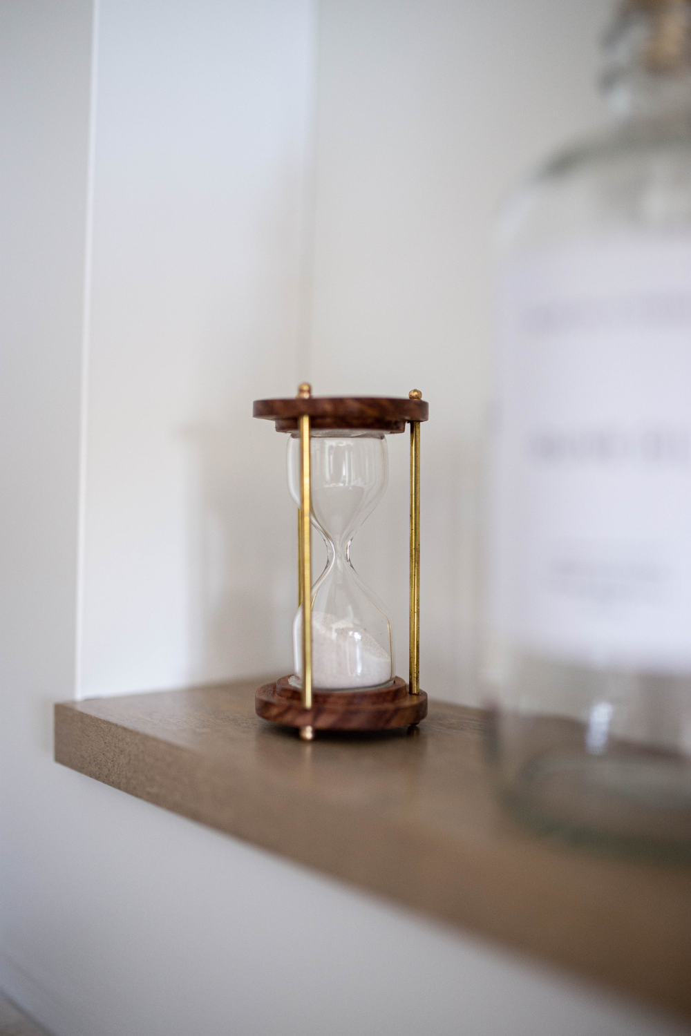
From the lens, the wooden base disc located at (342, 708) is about 0.534 m away.
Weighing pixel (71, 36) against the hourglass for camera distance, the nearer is the hourglass.
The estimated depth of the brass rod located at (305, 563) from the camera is 0.544 m.
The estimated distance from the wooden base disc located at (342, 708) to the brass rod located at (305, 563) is 0.064 m.
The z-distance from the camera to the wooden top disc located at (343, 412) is 0.528 m.
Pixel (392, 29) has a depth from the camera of 0.662 m.
